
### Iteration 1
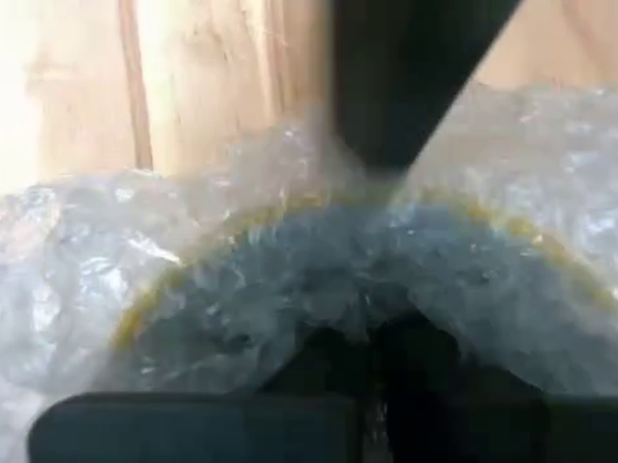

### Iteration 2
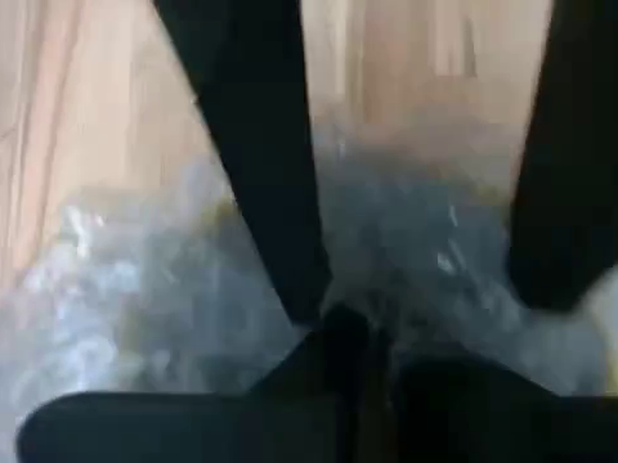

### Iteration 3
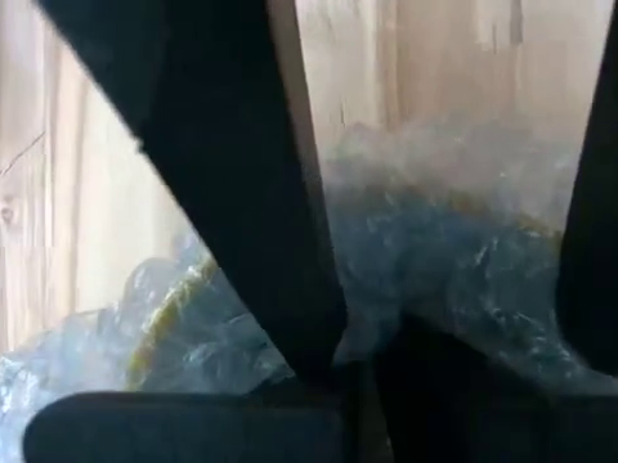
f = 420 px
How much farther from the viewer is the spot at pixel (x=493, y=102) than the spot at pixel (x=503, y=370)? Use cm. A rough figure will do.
8 centimetres
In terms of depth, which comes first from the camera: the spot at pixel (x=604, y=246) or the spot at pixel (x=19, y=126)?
the spot at pixel (x=604, y=246)
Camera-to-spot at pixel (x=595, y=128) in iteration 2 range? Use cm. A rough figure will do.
5 centimetres
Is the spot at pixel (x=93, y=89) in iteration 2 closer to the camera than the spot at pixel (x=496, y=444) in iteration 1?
no
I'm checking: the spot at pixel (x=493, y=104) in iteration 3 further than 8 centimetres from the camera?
yes
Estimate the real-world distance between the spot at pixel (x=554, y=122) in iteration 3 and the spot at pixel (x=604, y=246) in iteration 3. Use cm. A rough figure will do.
11 centimetres
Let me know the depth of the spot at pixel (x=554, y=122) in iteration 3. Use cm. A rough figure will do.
15 centimetres
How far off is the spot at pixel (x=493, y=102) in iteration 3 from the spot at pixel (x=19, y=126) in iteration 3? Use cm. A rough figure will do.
18 centimetres
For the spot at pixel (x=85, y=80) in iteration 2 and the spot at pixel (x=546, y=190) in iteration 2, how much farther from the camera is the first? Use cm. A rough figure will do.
11 centimetres
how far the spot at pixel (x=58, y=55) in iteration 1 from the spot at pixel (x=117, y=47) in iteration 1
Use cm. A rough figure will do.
2 centimetres
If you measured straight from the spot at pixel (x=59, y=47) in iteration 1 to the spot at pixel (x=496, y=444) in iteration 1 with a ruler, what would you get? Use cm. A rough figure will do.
19 centimetres
